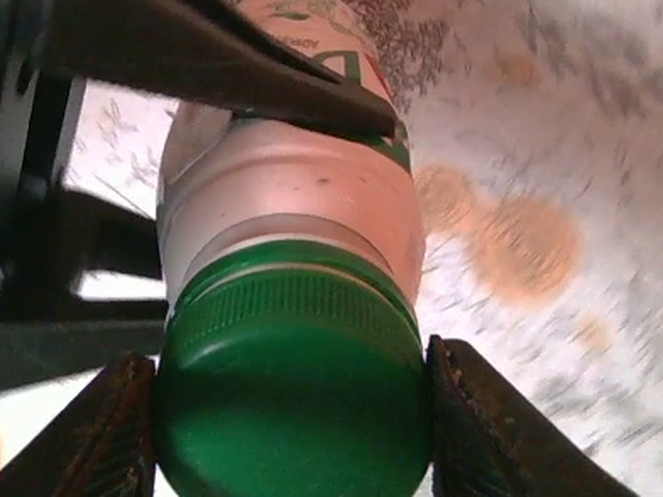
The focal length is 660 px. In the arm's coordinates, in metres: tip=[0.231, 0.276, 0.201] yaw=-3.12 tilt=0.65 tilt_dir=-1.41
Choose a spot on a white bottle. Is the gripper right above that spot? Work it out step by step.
White bottle: pixel (293, 406)
Spot straight below the gripper: (288, 378)
Gap right in the image ≈ 0.002 m
Gap up in the image ≈ -0.001 m
Image right, in the arm's axes = (cos(yaw), sin(yaw)) = (cos(-3.12), sin(-3.12)) = (-1.000, -0.022)
Image up, in the arm's axes = (-sin(yaw), cos(yaw)) = (0.022, -1.000)
Move = gap right × image right + gap up × image up = 0.002 × (-1.000, -0.022) + (-0.001) × (0.022, -1.000) = (-0.002, 0.001) m
Target = tip + move = (0.231, 0.276) + (-0.002, 0.001) = (0.229, 0.277) m
Length of the move = √((-0.002)² + 0.001²) = 0.002 m
Lined up (within 0.02 m)? 0.002 < 0.02, so yes
